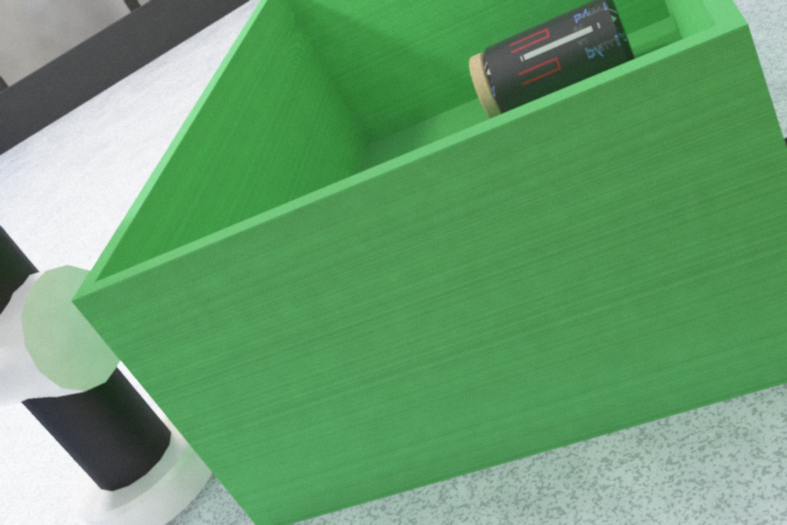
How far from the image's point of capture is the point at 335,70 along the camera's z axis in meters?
1.09

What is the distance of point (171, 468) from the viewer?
0.71 m

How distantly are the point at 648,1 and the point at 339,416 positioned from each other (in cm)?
64.7

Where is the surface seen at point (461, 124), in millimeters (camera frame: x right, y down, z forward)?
(77, -156, 1055)

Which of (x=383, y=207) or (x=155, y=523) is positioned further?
(x=155, y=523)

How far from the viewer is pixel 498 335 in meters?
0.55

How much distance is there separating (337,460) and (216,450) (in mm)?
80

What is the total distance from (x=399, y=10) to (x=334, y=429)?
0.59 metres

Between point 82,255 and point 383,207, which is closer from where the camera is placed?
point 383,207

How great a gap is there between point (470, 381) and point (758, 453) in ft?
0.55

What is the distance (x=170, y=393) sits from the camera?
594 millimetres

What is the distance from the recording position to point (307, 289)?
1.766 ft

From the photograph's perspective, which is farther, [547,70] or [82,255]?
[82,255]

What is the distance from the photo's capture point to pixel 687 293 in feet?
1.70

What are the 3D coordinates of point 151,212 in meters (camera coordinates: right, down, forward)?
(-0.168, -0.034, 0.649)

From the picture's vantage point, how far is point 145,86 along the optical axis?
201.9cm

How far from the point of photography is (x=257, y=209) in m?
0.80

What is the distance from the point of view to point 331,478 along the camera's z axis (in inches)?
24.57

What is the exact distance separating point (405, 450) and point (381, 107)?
59.3 cm

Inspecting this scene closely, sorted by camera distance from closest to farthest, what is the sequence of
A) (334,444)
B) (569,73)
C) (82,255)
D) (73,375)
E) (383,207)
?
(383,207) → (334,444) → (73,375) → (569,73) → (82,255)

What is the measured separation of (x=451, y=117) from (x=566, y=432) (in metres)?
0.57

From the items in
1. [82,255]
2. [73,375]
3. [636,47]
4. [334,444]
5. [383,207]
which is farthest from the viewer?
[82,255]

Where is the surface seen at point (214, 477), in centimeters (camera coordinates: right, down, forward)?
(-14.2, 17.0, 74.2)
